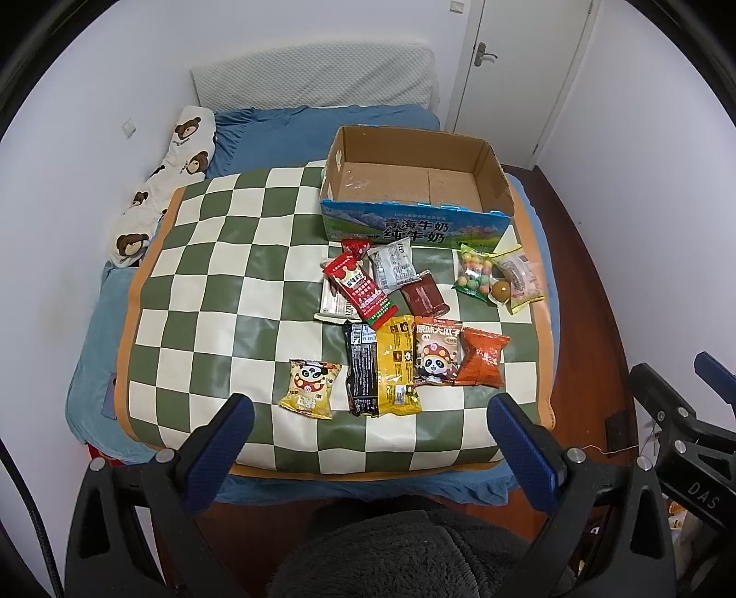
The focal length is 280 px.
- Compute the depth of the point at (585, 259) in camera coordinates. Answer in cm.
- Close to 147.4 cm.
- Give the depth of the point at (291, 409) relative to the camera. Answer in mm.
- Around 339 mm.
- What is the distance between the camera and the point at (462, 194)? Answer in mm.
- About 491 mm from the camera.
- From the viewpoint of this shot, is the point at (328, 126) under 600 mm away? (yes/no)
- No.
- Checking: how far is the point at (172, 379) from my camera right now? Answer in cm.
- Close to 33.8 cm.
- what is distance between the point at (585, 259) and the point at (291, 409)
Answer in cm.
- 198.1 cm or so.
